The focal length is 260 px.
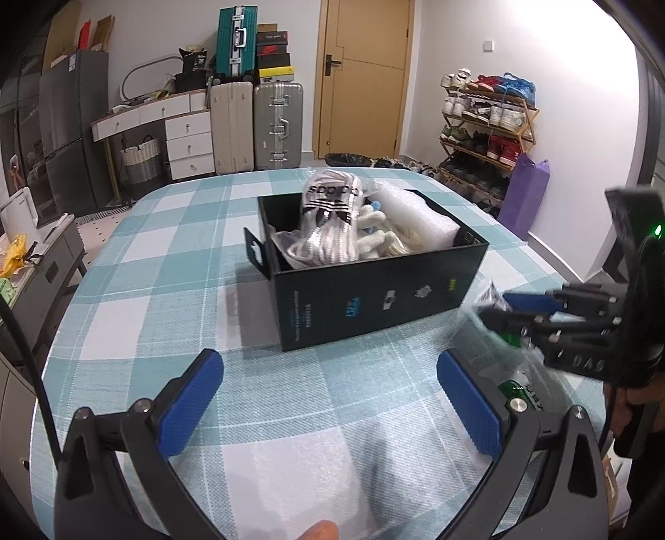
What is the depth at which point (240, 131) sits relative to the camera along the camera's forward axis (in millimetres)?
1411

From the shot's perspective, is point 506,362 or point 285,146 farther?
point 285,146

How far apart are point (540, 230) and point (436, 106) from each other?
4.195 ft

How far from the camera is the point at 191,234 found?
29.7 centimetres

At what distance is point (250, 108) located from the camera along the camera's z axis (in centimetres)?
132.7

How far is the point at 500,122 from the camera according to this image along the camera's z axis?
956 mm

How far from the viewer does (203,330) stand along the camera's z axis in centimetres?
18.6

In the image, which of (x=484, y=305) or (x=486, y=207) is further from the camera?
(x=486, y=207)

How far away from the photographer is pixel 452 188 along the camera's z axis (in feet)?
5.340

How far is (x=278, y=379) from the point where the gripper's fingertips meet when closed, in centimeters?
5.9

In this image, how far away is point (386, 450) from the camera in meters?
0.127

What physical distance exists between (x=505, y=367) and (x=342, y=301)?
16.0cm

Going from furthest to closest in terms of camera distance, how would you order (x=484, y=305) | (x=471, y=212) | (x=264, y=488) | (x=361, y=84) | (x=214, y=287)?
(x=361, y=84), (x=471, y=212), (x=214, y=287), (x=484, y=305), (x=264, y=488)

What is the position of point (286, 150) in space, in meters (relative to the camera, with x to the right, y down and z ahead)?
(-0.306, -0.862, 1.580)

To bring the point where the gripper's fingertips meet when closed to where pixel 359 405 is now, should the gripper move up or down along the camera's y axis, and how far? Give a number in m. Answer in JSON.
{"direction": "down", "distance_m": 0.050}

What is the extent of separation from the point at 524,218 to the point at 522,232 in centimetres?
10.9

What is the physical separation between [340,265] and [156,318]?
6.84 inches

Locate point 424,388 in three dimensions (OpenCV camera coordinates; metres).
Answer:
(0.067, 0.081, 0.163)

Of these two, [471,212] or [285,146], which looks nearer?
[471,212]

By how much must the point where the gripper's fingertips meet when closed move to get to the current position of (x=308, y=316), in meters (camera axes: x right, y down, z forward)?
(-0.014, -0.010, 0.031)

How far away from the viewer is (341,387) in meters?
0.162

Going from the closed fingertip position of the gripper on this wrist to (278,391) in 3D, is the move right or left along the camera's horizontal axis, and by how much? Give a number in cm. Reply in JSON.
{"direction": "left", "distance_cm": 3.4}

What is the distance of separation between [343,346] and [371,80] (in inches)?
90.19

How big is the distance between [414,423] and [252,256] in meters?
0.159

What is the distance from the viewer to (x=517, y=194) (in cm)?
102.4

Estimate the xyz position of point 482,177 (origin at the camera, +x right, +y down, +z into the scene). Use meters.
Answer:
(0.948, -0.622, 1.300)

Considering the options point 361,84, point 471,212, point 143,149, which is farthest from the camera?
point 361,84
